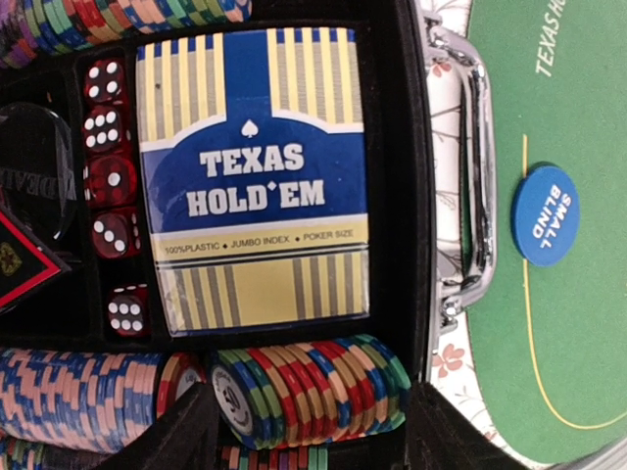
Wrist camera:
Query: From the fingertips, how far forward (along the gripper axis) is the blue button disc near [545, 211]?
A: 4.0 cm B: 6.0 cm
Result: B: 6.0 cm
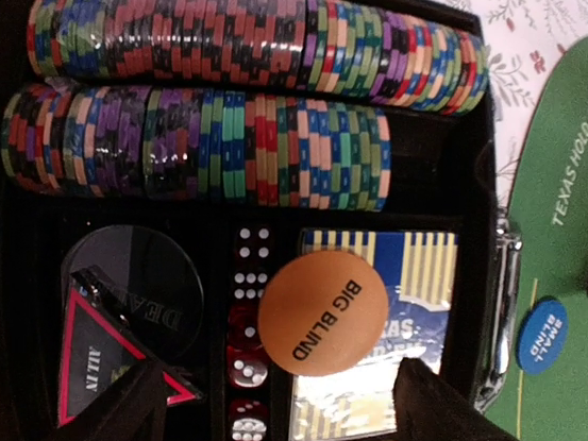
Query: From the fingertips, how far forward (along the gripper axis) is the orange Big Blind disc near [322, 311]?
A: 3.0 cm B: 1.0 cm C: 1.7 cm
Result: A: 3.0 cm
